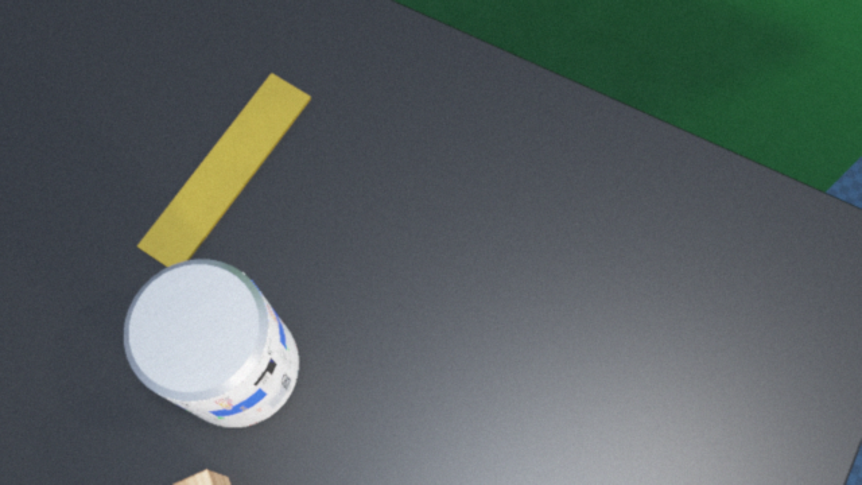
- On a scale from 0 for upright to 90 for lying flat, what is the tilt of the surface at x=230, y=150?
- Approximately 90°.
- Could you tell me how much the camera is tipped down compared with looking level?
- Approximately 72°.
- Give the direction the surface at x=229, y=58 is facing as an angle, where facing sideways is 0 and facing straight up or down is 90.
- Approximately 90°.
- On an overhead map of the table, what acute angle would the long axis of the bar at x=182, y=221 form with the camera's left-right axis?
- Approximately 57°.
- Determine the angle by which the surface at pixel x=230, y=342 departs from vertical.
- Approximately 90°.
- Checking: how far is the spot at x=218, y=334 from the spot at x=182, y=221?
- Approximately 6.1 in.
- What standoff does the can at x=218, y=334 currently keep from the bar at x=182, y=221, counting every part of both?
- Approximately 1.4 in.
